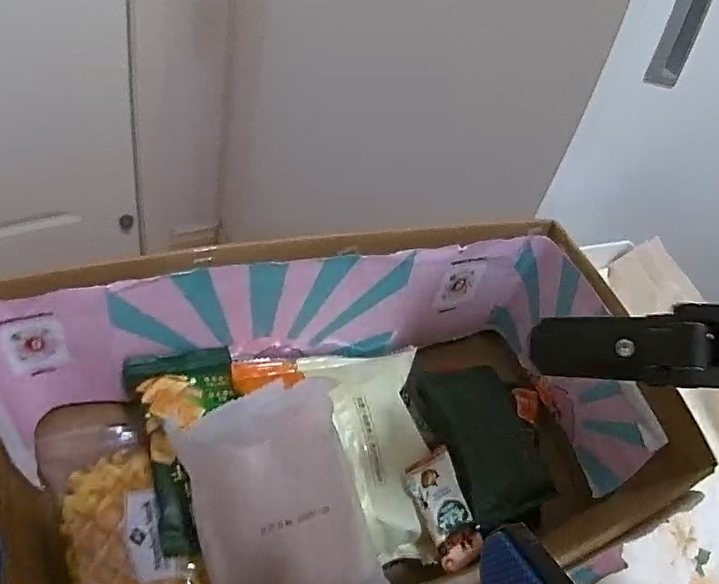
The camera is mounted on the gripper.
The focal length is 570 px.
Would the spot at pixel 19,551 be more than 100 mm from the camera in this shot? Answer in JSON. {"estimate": true}
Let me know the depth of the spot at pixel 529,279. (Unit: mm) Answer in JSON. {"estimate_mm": 340}
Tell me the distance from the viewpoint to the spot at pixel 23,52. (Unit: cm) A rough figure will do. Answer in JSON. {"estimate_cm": 82}
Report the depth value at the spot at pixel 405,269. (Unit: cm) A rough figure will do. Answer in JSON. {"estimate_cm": 29}
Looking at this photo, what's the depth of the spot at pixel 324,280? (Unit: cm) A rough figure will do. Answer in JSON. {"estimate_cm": 28}
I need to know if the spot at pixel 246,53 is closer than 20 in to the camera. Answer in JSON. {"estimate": false}
